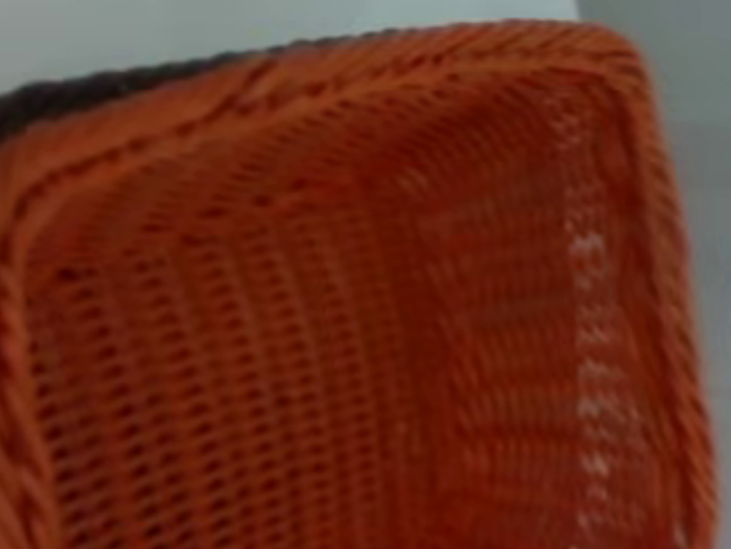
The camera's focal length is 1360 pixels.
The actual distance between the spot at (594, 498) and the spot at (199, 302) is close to sixteen centimetres.
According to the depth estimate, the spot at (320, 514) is fifty centimetres from the camera.
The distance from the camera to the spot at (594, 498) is fifty centimetres.
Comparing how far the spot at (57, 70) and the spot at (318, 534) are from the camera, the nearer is the spot at (57, 70).
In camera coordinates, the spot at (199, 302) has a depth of forty-five centimetres.
